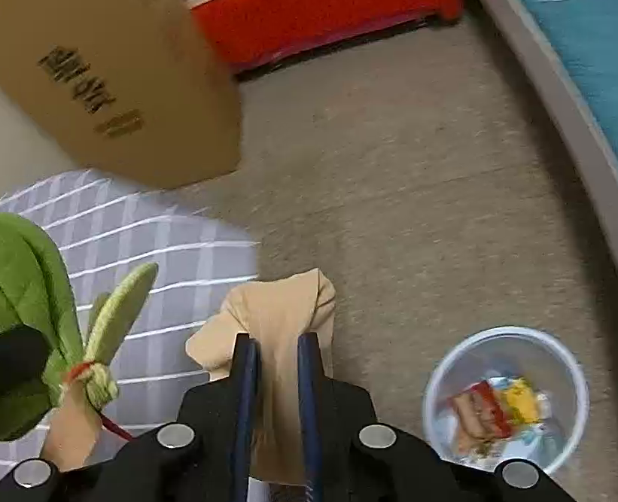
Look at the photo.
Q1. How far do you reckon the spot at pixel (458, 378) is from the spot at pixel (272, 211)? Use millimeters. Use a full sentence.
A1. The Euclidean distance from the spot at pixel (458, 378) to the spot at pixel (272, 211) measures 686 millimeters.

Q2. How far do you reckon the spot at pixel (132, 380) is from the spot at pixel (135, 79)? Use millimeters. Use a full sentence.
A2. The Euclidean distance from the spot at pixel (132, 380) to the spot at pixel (135, 79) measures 944 millimeters.

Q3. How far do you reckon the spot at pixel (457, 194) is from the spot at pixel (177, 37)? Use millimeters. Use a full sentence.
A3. The Euclidean distance from the spot at pixel (457, 194) to the spot at pixel (177, 37) measures 803 millimeters.

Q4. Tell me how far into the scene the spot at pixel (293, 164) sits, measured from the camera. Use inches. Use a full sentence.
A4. The camera is separated from the spot at pixel (293, 164) by 50.8 inches.

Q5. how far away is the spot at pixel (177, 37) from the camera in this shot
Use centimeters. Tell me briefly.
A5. The depth of the spot at pixel (177, 37) is 106.0 centimeters.

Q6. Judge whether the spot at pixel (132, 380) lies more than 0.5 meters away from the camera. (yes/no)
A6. No

